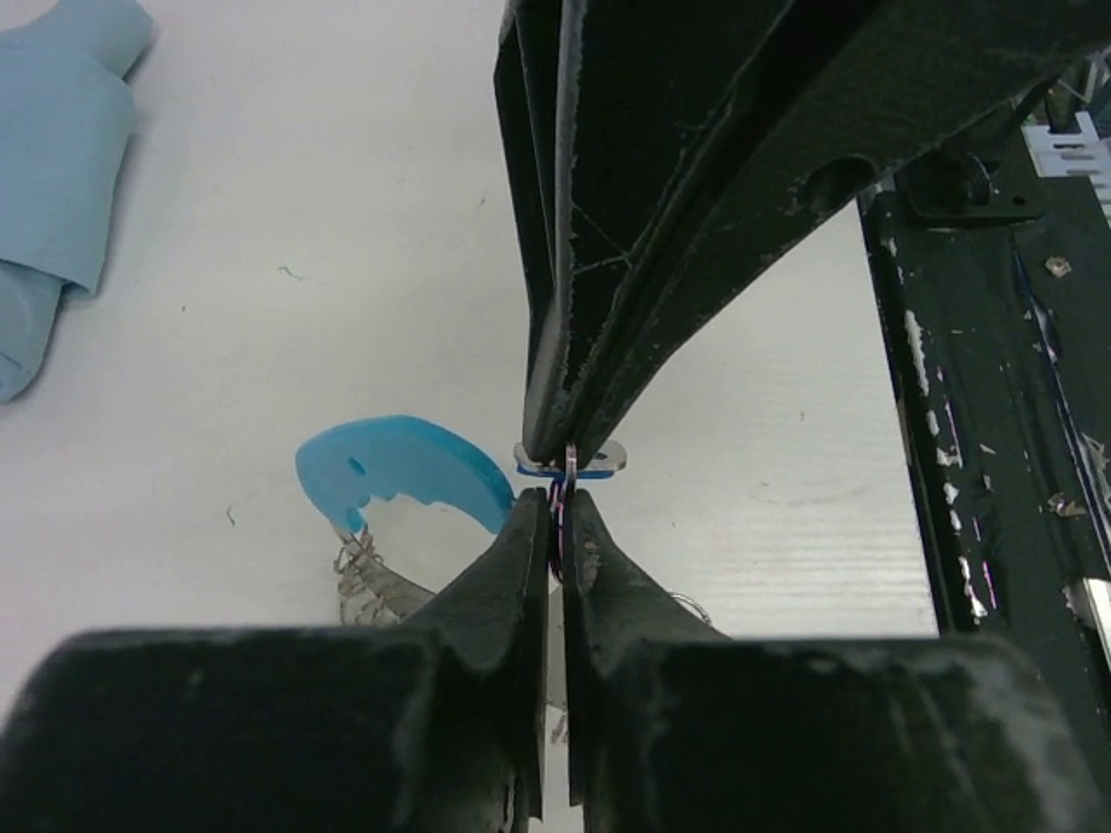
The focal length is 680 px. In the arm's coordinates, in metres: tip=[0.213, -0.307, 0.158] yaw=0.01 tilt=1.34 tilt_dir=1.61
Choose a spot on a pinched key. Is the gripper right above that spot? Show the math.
Pinched key: at (566, 491)
Where the gripper would land: (555, 502)
Gap right in the image ≈ 0.004 m
Gap up in the image ≈ -0.003 m
Image right, in the arm's axes = (cos(yaw), sin(yaw)) = (cos(0.01), sin(0.01)) = (1.000, 0.010)
Image up, in the arm's axes = (-sin(yaw), cos(yaw)) = (-0.010, 1.000)
Move = gap right · image right + gap up · image up = 0.004 · (1.000, 0.010) + (-0.003) · (-0.010, 1.000) = (0.004, -0.003) m
Target = tip + move = (0.213, -0.307) + (0.004, -0.003) = (0.217, -0.310) m
Distance to move = √(0.004² + (-0.003)²) = 0.005 m
Lined up (within 0.02 m)? 0.005 < 0.02, so yes
